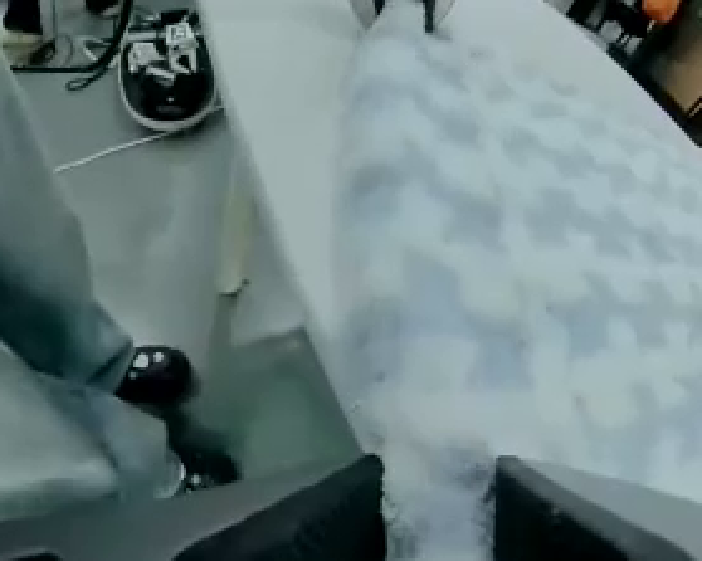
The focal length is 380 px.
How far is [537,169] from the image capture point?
18.6 centimetres

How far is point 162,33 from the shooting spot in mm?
1183

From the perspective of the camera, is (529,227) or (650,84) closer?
(529,227)

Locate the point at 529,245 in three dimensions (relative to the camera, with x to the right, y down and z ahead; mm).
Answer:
(78, -16, 155)

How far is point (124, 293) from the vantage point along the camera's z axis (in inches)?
34.36

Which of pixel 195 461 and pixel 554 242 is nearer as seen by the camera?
pixel 554 242

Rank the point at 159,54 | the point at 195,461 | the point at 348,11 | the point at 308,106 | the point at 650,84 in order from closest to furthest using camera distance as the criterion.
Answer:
the point at 308,106
the point at 348,11
the point at 195,461
the point at 159,54
the point at 650,84

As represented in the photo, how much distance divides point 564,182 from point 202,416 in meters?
0.799

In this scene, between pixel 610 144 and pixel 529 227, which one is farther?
pixel 610 144

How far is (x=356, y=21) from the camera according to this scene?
24.8 cm

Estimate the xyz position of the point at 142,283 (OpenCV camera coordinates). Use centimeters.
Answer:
(-50.0, 0.7, 89.4)

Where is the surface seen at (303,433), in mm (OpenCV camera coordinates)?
(-108, 322, 790)

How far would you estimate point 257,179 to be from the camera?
0.156m

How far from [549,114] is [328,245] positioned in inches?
7.76

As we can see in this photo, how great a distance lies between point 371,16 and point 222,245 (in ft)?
2.124

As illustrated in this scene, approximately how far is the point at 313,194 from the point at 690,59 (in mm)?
3487

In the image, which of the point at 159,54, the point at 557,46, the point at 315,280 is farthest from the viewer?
the point at 159,54

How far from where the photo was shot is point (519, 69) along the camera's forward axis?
26.3 cm

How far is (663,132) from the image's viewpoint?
31.9 centimetres

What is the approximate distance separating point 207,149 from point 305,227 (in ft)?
3.754

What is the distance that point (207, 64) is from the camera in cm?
118.6

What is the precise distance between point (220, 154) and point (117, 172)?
0.994 ft

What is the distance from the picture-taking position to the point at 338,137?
7.00 inches
